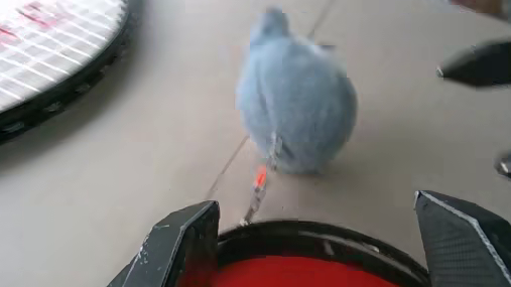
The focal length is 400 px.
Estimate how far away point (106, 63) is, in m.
0.292
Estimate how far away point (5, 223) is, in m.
0.193
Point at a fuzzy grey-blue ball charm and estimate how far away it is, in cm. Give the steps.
Pixel: (296, 95)
Edges: (245, 60), (343, 144)
Size in the image = sqrt((343 - 245)**2 + (144 - 60)**2) = 129 px
Physical size ~ 8.0 cm
Depth = focal length * physical size / size in the image = 400 * 8.0 / 129 = 24.8 cm
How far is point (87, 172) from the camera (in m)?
0.225
